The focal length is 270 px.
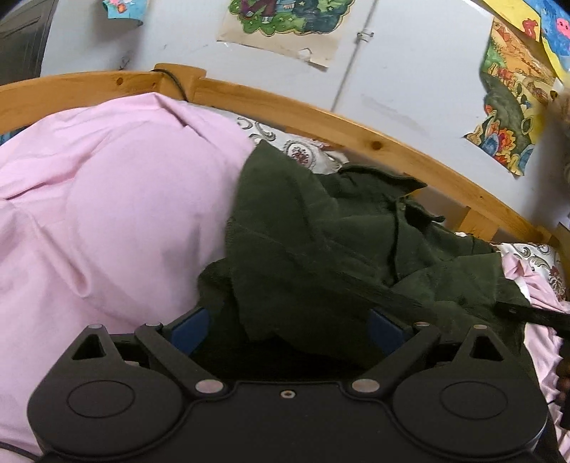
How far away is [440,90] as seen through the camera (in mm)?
460

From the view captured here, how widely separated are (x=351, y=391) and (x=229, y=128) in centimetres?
34.5

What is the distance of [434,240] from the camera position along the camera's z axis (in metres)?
0.412

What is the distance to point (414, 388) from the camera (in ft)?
0.178

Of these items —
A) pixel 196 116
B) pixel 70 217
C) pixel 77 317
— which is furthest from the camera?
pixel 196 116

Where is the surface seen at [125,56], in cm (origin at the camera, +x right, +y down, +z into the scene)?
(-42.9, -48.8, 46.6)

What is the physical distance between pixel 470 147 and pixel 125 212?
2.272 feet

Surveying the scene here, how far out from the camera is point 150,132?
0.235 m

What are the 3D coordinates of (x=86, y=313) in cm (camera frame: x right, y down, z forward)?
(-12.4, 4.3, 12.4)

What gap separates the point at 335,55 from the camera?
0.463 meters

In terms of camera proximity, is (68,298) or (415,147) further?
(415,147)

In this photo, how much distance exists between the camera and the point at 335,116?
0.475m

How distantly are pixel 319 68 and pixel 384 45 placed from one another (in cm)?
16.2

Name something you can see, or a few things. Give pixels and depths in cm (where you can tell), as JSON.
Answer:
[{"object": "pink cotton duvet", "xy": [107, 214], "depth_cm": 17.1}, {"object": "patterned white pillowcase", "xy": [299, 153]}]

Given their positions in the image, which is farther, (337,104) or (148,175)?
(337,104)

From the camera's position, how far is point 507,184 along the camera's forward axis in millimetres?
527

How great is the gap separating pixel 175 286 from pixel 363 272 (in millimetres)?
223

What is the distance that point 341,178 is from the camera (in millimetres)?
423
